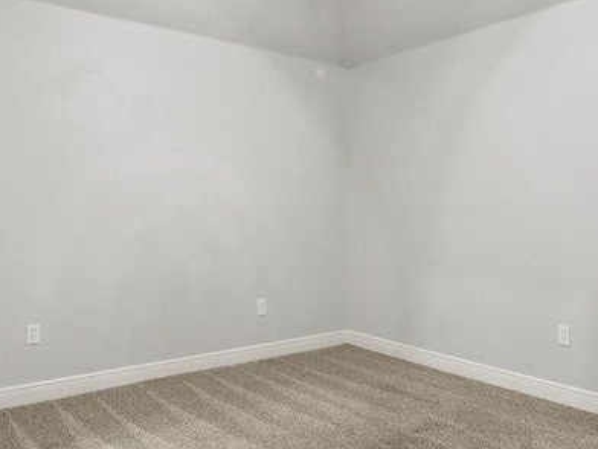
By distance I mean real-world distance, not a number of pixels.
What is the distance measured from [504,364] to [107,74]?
3.12m

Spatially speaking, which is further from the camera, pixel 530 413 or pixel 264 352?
pixel 264 352

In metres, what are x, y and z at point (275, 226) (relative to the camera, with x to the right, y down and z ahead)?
(-0.18, 0.02, 4.42)

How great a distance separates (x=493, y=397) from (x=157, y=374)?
215 cm

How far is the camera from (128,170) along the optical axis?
3730 millimetres

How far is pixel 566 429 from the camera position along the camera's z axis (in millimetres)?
2876

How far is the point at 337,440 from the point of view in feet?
9.08

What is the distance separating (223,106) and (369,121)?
47.7 inches

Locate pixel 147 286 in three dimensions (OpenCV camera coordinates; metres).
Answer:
(-1.00, 0.41, 3.81)

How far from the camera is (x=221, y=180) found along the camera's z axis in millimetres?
4136

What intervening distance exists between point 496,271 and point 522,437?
1184mm

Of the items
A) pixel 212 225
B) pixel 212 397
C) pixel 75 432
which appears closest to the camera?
pixel 75 432

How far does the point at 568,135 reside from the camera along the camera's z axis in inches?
128

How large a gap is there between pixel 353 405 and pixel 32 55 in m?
2.74

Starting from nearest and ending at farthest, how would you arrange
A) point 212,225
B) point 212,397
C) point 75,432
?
point 75,432, point 212,397, point 212,225

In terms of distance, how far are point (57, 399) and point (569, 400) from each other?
2995mm

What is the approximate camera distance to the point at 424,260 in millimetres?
4165

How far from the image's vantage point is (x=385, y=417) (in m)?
3.08

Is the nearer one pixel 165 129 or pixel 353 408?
pixel 353 408

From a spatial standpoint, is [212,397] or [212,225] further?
[212,225]

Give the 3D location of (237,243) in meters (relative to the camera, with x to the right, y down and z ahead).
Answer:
(-0.45, 0.14, 4.22)

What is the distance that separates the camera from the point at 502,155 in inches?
143

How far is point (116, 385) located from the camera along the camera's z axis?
12.0 feet
